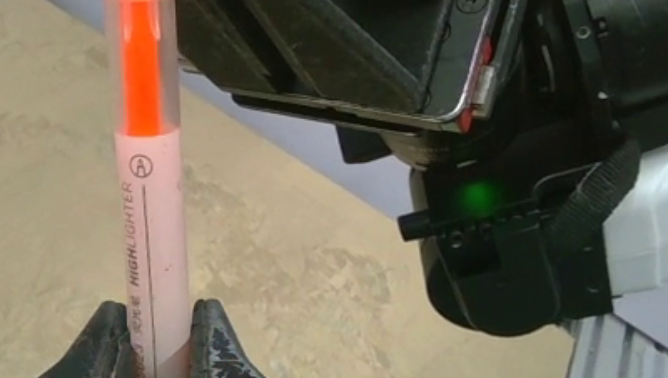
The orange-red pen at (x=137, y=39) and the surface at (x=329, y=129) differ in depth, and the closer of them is the orange-red pen at (x=137, y=39).
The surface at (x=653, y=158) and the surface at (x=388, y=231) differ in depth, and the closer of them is the surface at (x=653, y=158).
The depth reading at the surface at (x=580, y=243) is 26 centimetres.
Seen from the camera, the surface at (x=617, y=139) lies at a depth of 25 centimetres.
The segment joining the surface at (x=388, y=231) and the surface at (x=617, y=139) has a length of 48 centimetres.
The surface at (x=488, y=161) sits 26 centimetres from the camera.
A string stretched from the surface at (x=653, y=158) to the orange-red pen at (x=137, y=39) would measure 21 centimetres.
